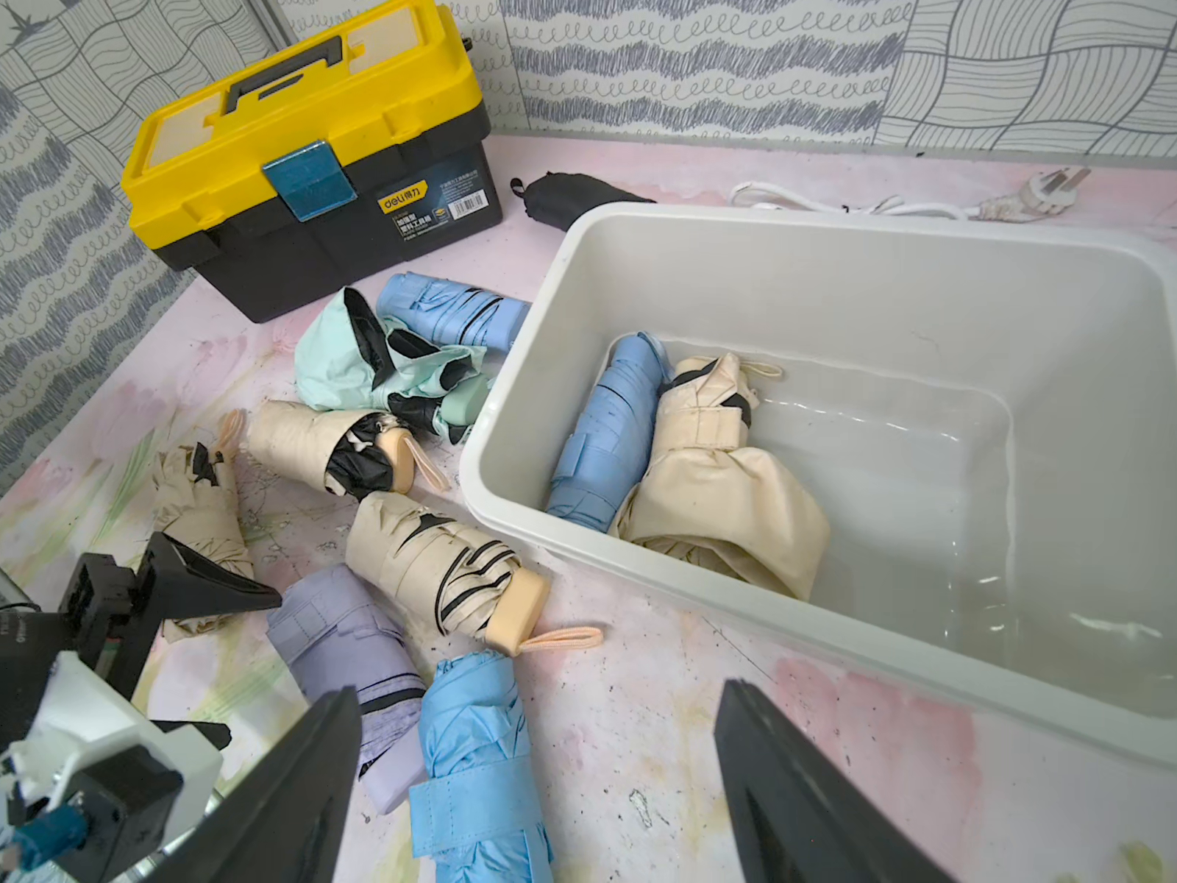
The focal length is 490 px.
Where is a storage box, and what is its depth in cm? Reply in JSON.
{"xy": [311, 173], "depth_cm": 46.6}
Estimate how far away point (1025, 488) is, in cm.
26.8
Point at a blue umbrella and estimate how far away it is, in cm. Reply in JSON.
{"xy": [477, 823], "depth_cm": 25.9}
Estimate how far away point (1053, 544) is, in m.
0.236
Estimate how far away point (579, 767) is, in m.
0.307
